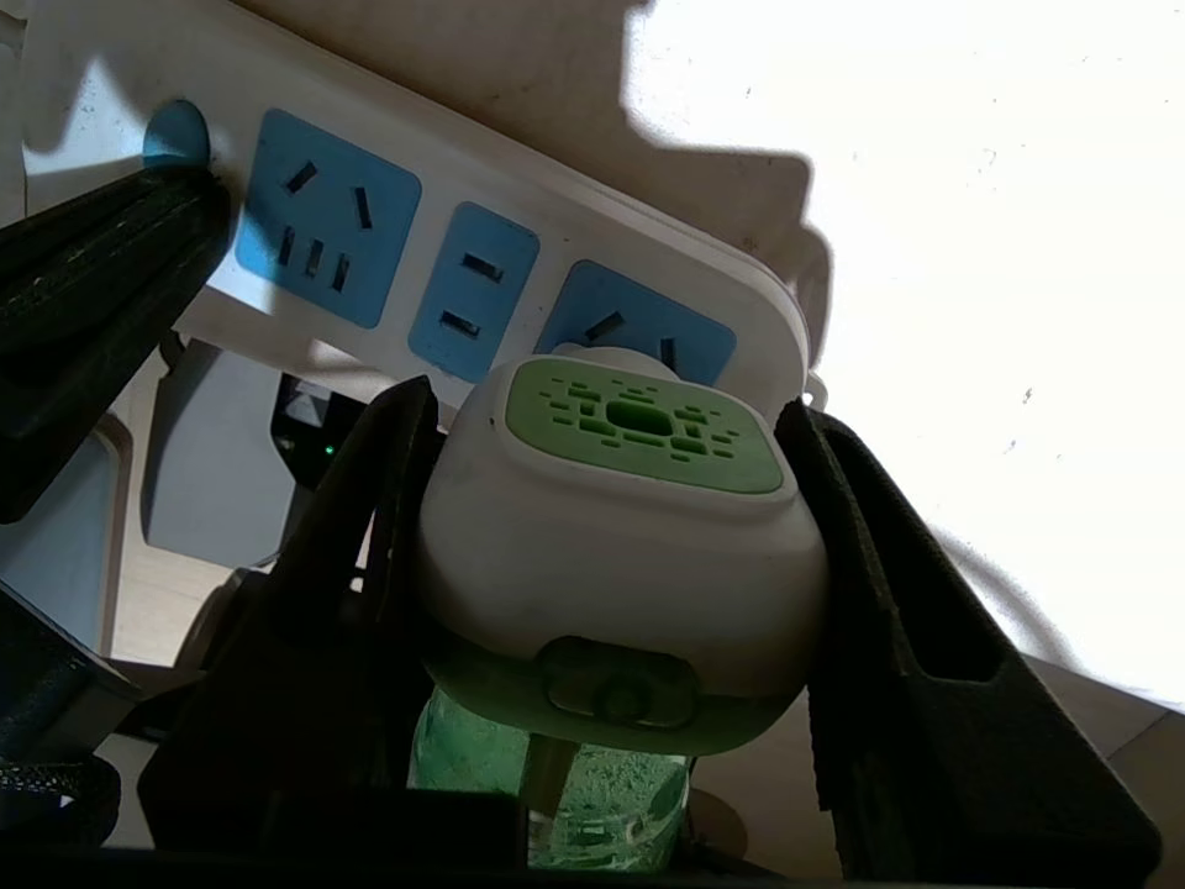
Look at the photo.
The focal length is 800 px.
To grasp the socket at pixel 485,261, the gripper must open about 21mm.
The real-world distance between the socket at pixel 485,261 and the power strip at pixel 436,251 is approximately 11mm.
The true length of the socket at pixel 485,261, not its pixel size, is 39mm.
